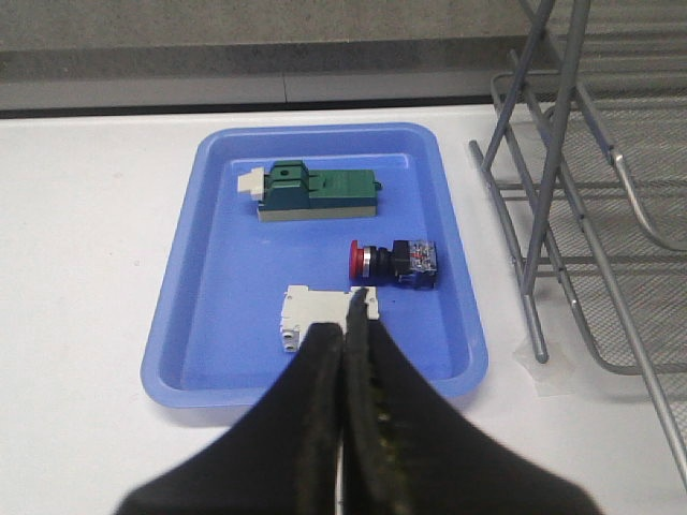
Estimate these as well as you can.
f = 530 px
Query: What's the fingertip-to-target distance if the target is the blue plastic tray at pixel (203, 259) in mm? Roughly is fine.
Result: Distance from the fingertips to the blue plastic tray at pixel (203, 259): 397 millimeters.
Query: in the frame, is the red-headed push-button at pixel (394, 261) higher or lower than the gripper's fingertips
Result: The red-headed push-button at pixel (394, 261) is higher in the frame.
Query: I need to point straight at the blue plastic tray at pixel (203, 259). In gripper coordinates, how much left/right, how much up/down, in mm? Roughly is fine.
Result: Aligning the claw with the blue plastic tray at pixel (203, 259) in the tool frame takes 126 millimeters to the left and 120 millimeters down.
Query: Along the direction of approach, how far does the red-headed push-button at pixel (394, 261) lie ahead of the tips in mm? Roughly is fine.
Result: The axial distance from the jaws to the red-headed push-button at pixel (394, 261) is 320 millimeters.
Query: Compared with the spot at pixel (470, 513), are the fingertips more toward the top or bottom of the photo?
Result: The fingertips are nearer the top of the photo than the spot at pixel (470, 513).
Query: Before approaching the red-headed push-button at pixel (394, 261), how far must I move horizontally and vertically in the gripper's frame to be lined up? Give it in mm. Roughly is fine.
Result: To line the gripper up with the red-headed push-button at pixel (394, 261) in its own frame, it should move 48 millimeters to the right and 107 millimeters down.
